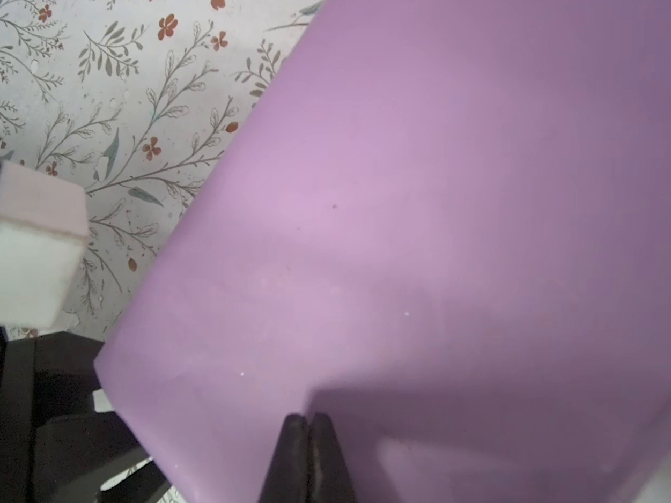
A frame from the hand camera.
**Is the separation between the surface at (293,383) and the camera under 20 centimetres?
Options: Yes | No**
Yes

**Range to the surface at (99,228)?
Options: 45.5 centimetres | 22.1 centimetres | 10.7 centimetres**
22.1 centimetres

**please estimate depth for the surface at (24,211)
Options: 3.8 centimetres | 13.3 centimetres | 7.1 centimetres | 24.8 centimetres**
7.1 centimetres

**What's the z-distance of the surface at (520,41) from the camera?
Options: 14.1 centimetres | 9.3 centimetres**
9.3 centimetres

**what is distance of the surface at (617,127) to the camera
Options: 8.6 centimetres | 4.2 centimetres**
8.6 centimetres

